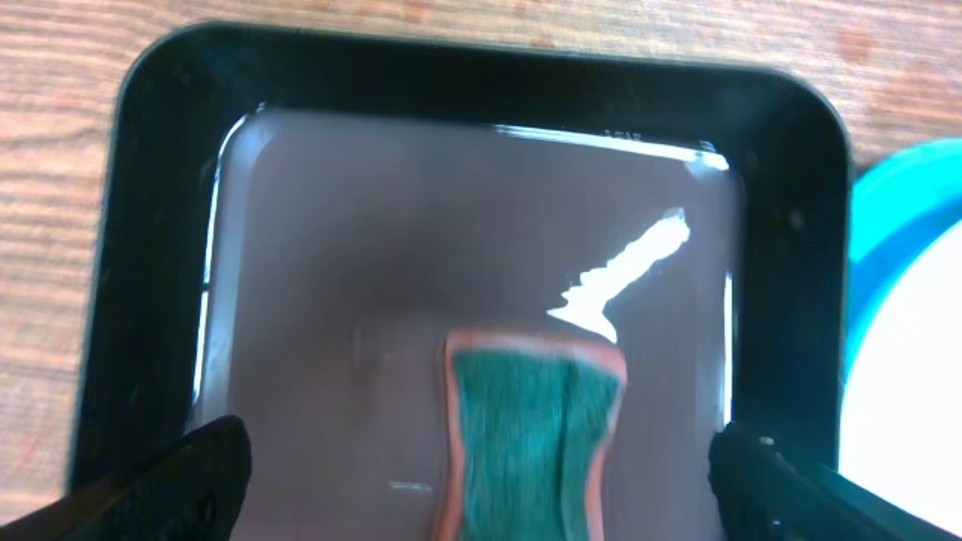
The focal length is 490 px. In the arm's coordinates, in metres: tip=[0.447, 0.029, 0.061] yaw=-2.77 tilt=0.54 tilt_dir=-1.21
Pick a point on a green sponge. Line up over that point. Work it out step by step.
Green sponge: pixel (529, 436)
Going straight down, the gripper lands at: (477, 407)
Error right in the image ≈ 0.014 m
Error up in the image ≈ -0.008 m
Image right, in the arm's axes = (cos(yaw), sin(yaw)) = (cos(-2.77), sin(-2.77)) = (-0.932, -0.363)
Image up, in the arm's axes = (-sin(yaw), cos(yaw)) = (0.363, -0.932)
Move = error right × image right + error up × image up = 0.014 × (-0.932, -0.363) + (-0.008) × (0.363, -0.932) = (-0.016, 0.002) m
New position = tip + move = (0.447, 0.029) + (-0.016, 0.002) = (0.431, 0.031) m
Distance to move = √((-0.016)² + 0.002²) = 0.016 m
Lined up before the move (within 0.02 m)? 0.016 < 0.02, so yes
